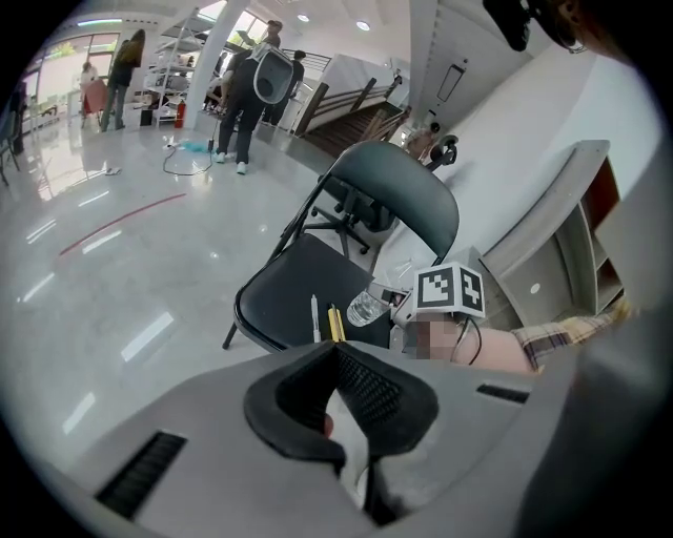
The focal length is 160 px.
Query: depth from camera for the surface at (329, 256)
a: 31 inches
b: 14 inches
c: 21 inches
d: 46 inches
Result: c
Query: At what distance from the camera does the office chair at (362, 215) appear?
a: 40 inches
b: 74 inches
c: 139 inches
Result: a
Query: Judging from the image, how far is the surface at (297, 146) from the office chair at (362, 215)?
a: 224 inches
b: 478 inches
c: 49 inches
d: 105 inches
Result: d
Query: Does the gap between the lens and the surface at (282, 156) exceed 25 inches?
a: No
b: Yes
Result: b
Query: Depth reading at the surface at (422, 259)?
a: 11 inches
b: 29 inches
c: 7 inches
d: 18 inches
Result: b
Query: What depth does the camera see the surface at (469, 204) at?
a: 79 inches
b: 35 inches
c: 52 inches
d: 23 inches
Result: d
